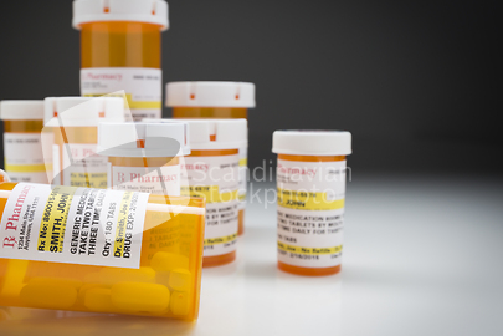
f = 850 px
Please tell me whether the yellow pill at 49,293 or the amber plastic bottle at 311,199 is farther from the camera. The amber plastic bottle lies farther out.
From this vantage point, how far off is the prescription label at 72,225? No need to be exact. Its depth is about 288 millimeters.
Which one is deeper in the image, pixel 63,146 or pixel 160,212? The farther one is pixel 63,146.
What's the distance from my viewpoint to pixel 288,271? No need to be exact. Around 367 millimeters.
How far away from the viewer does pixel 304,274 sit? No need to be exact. Depth: 361 millimeters.
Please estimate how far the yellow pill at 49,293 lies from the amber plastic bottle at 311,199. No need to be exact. Roughly 117 millimeters in a straight line.
